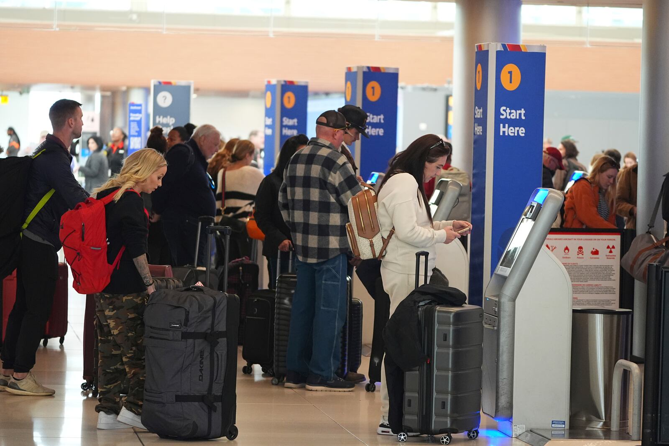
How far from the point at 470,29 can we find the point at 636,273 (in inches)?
295

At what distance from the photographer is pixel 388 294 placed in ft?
32.5

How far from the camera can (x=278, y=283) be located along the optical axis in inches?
456

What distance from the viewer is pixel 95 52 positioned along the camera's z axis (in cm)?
3322

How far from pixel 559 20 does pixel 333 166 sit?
23195 millimetres

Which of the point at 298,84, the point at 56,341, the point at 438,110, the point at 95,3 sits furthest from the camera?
the point at 438,110

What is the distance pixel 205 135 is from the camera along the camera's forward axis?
1436 centimetres

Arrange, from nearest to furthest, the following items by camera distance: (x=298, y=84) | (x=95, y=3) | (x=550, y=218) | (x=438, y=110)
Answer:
(x=550, y=218), (x=298, y=84), (x=95, y=3), (x=438, y=110)

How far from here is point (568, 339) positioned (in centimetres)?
916

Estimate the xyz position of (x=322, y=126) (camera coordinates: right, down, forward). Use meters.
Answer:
(-0.07, -0.56, 10.74)

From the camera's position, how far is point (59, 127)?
33.3 ft

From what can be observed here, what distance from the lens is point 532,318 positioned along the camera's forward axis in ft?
29.7

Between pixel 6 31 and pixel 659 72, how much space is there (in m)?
19.9

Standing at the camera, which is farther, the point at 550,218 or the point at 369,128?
the point at 369,128

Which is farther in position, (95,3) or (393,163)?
(95,3)

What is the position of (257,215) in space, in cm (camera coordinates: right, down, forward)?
(-51, -5, 1237)

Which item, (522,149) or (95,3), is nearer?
(522,149)

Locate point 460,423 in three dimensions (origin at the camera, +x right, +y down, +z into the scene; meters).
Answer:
(0.58, 0.92, 8.50)

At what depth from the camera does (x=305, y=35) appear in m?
33.1

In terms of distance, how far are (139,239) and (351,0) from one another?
2468cm

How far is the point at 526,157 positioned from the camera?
1014 cm

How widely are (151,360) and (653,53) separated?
270 inches

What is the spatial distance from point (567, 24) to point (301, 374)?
22.8m
